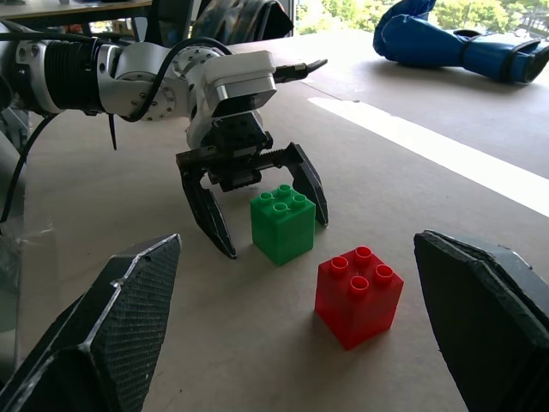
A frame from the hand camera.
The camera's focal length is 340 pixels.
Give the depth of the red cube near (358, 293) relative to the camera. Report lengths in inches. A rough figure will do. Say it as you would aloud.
Six inches

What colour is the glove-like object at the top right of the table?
It is blue.

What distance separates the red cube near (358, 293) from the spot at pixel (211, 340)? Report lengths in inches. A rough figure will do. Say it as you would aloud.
Three inches

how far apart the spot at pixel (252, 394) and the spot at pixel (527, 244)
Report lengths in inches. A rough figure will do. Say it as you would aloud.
Eight inches

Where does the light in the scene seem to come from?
Daylight seems to come in through the windows in the background.

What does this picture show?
A robot arm with a black gripper reaches around a green toy block on a table, with a red toy block nearby and the dark jaws of another gripper in the foreground.

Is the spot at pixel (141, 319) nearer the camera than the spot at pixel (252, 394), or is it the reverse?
The spot at pixel (141, 319)

